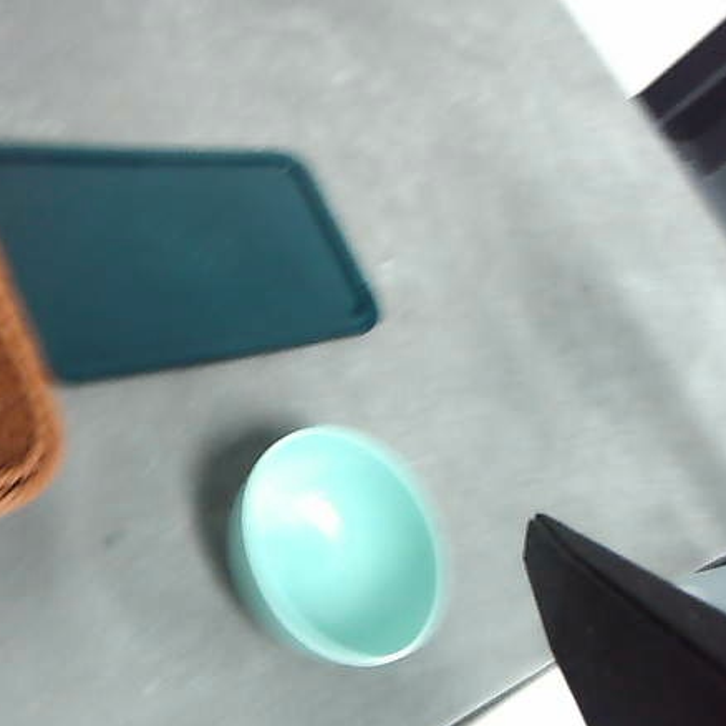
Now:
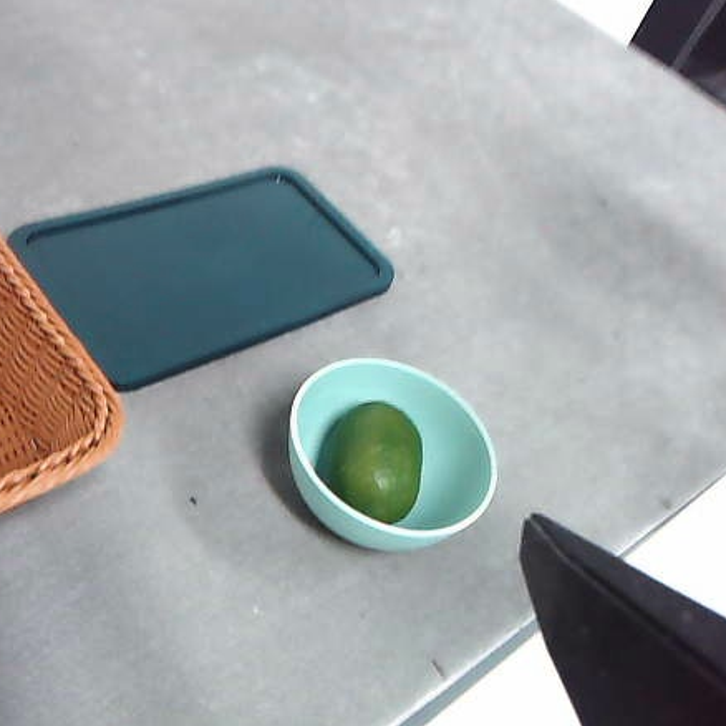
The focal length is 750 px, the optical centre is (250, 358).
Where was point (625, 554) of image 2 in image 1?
[524, 685]
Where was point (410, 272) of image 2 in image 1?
[392, 317]
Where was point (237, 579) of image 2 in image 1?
[137, 650]
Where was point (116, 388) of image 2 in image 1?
[54, 384]
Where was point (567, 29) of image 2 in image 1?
[597, 81]
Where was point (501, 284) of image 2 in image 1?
[476, 354]
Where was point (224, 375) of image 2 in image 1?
[176, 393]
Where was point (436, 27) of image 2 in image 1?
[478, 37]
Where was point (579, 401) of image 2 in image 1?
[519, 506]
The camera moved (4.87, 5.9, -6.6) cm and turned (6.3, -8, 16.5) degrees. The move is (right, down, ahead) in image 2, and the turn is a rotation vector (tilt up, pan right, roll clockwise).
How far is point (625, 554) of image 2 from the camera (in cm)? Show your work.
Same point in image 1: (524, 685)
Lens distortion: small
With the camera's turn undone = (524, 685) rotated by (-6.3, 8, -16.5) degrees = (775, 695)
Disparity in x = 775 - 625 = 150 px
Pixels from centre = 775 - 250 = 525 px
Depth = (focal length * move right - pixels from centre * move ahead) / disparity = (750 * 4.87 - 525 * (-6.6)) / 150 = (3652.5 - (-3465)) / 150 = 7117.5 / 150 = 47.5 cm
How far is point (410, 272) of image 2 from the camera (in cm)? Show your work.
Same point in image 1: (392, 317)
Lens distortion: small
With the camera's turn undone = (392, 317) rotated by (-6.3, 8, -16.5) degrees = (496, 343)
Disparity in x = 496 - 410 = 86 px
Pixels from centre = 496 - 250 = 246 px
Depth = (focal length * move right - pixels from centre * move ahead) / disparity = (750 * 4.87 - 246 * (-6.6)) / 86 = (3652.5 - (-1623.6)) / 86 = 5276.1 / 86 = 61.4 cm
